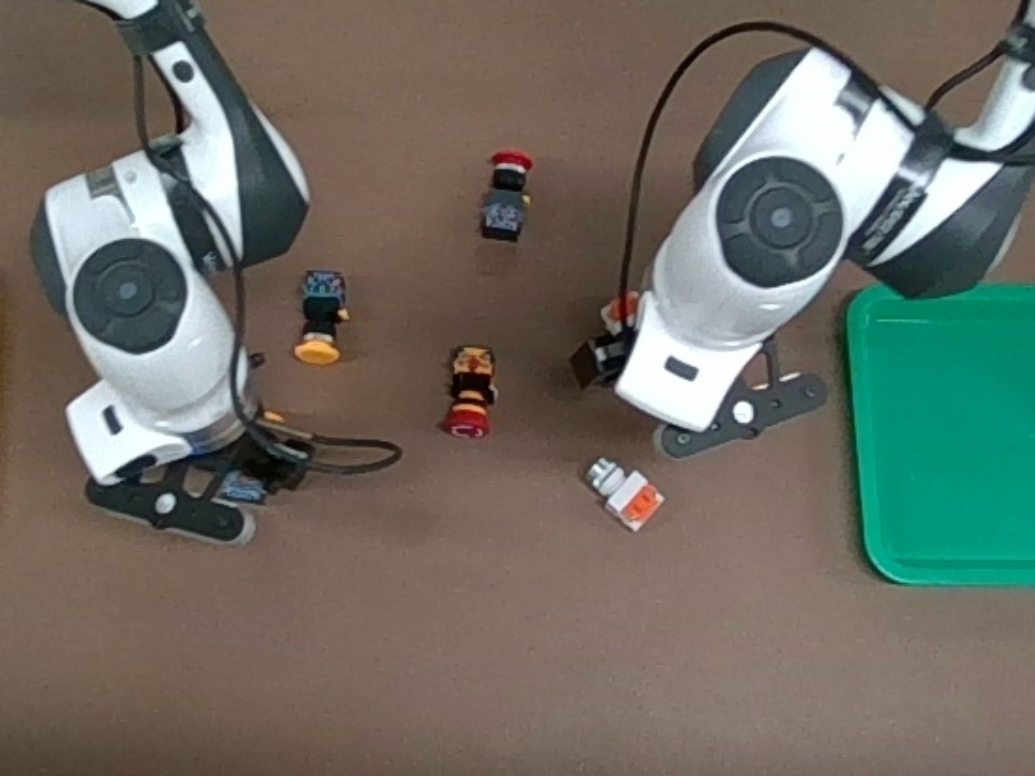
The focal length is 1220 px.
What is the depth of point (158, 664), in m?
1.013
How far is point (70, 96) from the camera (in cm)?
118.5
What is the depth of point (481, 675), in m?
1.012
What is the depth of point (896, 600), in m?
1.030
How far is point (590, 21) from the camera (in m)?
1.209
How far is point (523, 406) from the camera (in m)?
1.086
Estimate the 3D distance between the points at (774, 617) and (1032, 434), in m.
0.283
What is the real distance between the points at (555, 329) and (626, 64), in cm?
28.2
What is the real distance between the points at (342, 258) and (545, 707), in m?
0.435
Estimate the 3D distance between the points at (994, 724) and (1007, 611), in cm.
9.3
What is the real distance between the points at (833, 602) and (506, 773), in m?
0.307
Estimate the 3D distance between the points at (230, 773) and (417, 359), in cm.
37.8
